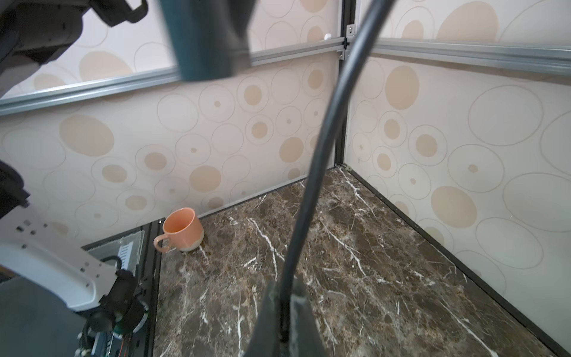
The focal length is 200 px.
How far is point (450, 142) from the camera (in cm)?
46.5
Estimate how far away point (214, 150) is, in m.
0.669
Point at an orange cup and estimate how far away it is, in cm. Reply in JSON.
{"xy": [187, 234], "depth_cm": 56.0}
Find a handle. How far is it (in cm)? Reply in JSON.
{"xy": [161, 237], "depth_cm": 54.5}
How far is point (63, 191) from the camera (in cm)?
55.9
